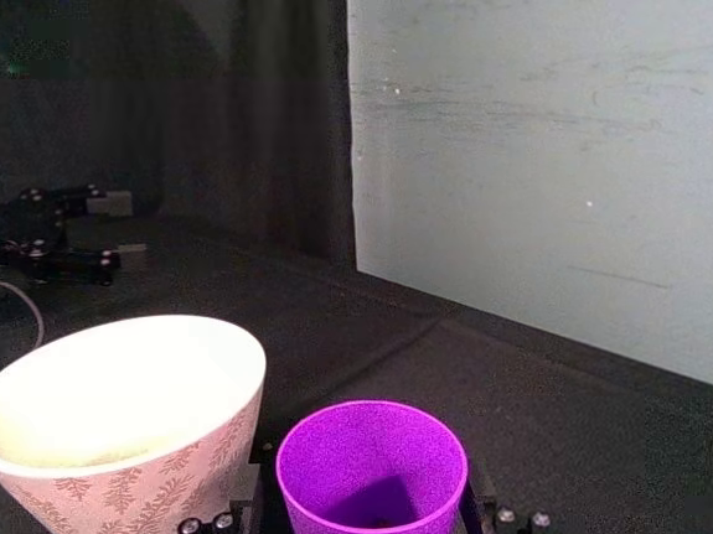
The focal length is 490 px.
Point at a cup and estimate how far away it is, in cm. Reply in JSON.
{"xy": [117, 430], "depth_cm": 28.7}
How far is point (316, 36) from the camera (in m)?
0.753
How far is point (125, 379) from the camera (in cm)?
28.8
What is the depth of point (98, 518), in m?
0.188
